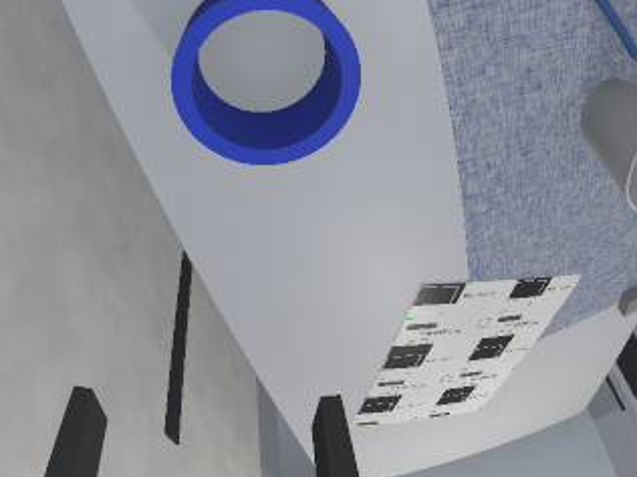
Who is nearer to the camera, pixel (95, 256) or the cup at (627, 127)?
cup at (627, 127)

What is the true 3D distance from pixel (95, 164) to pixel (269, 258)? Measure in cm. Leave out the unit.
29.9

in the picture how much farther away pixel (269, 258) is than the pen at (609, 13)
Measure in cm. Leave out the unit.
11.1

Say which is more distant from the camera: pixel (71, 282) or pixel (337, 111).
pixel (71, 282)

